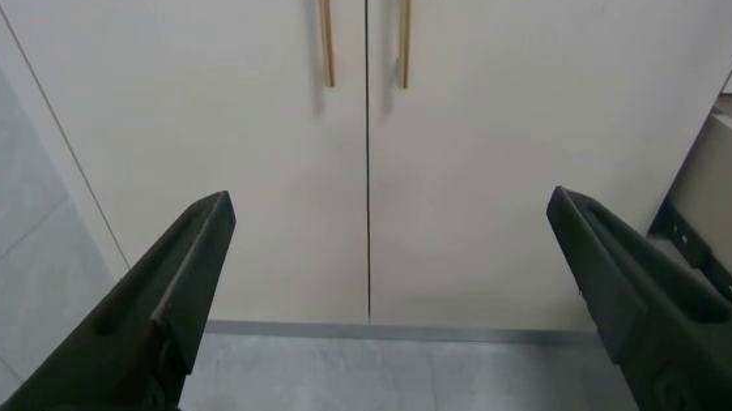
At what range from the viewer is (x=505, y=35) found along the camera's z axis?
47.7 centimetres

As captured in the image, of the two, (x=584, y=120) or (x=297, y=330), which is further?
(x=297, y=330)

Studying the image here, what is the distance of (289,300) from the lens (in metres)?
0.76

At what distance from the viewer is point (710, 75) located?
49.4cm

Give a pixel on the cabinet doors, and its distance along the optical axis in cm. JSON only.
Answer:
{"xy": [520, 178], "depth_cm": 58.8}

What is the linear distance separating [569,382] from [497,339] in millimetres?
155

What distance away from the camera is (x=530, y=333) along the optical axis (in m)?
0.88

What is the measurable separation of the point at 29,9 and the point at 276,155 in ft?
1.04

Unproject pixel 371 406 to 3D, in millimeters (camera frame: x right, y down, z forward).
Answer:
(11, 380, 778)

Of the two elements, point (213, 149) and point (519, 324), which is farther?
point (519, 324)

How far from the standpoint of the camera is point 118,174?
0.60 meters

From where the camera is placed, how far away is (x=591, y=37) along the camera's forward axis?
474 mm

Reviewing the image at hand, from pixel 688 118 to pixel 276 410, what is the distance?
79.5cm

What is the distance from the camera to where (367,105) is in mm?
534

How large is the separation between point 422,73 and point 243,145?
252 millimetres

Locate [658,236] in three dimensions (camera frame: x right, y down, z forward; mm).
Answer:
(439, 47, 626)

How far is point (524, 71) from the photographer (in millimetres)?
500
